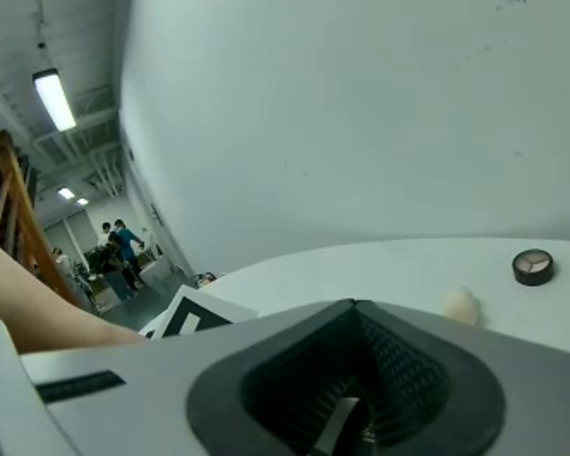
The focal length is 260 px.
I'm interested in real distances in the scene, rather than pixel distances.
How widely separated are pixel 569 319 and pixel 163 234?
387.5 centimetres

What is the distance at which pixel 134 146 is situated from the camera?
8.223ft

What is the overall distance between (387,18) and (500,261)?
384 mm

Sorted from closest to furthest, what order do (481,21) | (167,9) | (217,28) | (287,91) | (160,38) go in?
1. (481,21)
2. (287,91)
3. (217,28)
4. (167,9)
5. (160,38)

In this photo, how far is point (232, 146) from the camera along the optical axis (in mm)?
819

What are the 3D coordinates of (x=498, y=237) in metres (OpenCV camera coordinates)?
(0.316, 0.028, 0.309)

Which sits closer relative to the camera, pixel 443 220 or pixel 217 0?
pixel 443 220

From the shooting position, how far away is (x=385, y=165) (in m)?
0.412

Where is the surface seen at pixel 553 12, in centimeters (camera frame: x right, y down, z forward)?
(27.3, -22.4, 11.7)

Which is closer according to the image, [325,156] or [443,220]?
[443,220]

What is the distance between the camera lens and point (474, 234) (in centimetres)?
34.1

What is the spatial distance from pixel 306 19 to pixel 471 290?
0.512 meters

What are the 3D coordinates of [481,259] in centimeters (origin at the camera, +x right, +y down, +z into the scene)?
(26.7, 5.6, 29.7)

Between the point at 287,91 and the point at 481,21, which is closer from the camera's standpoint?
the point at 481,21

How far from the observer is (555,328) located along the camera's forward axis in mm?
159

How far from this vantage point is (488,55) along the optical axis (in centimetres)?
20.1

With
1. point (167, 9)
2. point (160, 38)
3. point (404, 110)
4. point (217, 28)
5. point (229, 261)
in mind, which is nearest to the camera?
point (404, 110)

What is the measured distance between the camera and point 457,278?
300mm

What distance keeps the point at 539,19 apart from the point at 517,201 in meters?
0.242

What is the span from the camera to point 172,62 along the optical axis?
925mm

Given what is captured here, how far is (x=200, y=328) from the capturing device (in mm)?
181

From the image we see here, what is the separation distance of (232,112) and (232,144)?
0.375ft

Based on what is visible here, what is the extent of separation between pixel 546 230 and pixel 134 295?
5.775 meters
